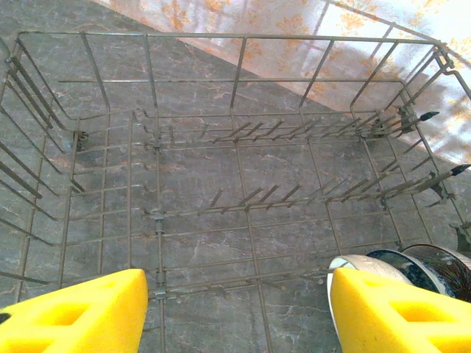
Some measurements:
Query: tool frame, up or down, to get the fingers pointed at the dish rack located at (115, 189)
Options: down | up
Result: down
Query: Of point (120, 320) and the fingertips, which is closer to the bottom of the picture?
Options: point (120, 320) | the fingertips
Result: point (120, 320)
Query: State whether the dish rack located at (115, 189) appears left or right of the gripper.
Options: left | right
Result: left
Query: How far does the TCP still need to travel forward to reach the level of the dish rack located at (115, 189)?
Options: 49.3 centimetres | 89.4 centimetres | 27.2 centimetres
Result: 27.2 centimetres
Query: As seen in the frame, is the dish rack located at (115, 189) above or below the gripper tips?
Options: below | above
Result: above
